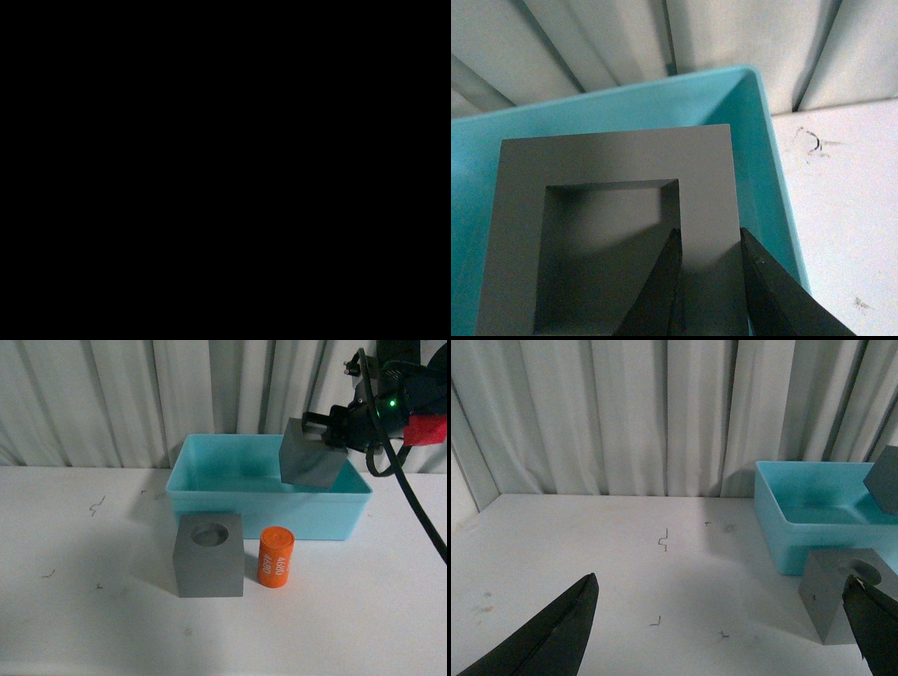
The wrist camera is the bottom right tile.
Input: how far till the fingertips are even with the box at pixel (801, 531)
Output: About 10.9in.
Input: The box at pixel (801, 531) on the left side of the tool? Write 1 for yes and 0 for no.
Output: 0
